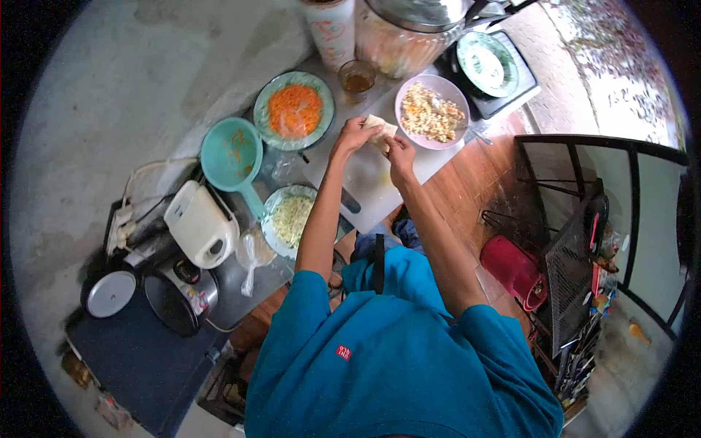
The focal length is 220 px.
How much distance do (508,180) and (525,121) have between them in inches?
21.08

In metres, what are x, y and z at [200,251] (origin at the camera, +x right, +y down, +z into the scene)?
(-0.455, 0.085, 0.554)

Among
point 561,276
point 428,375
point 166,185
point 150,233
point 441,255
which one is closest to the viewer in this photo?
point 428,375

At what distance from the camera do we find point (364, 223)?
2.057ft

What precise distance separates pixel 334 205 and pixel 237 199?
0.41 meters

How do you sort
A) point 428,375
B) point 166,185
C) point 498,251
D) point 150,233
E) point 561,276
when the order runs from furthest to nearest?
point 498,251, point 561,276, point 150,233, point 166,185, point 428,375

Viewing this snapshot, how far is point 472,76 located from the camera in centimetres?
44.2

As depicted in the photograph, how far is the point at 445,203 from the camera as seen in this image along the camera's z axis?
4.465 ft

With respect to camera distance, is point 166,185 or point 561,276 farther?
point 561,276

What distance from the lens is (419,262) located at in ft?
1.82

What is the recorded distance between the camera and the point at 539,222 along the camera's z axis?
1345mm

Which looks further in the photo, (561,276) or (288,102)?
(561,276)

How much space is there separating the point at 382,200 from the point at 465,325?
1.291 ft

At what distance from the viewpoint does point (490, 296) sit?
1623 mm

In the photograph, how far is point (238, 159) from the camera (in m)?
0.56

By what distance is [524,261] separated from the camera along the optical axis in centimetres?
104.6

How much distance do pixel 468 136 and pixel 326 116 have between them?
0.39 metres

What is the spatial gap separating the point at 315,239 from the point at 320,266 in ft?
0.16

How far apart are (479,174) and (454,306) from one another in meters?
1.30

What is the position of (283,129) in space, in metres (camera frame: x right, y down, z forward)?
(-0.181, -0.243, 0.531)

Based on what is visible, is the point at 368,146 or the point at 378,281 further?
the point at 368,146

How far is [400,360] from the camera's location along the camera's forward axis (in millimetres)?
224

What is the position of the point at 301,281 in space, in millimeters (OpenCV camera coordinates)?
(-83, 97, 350)
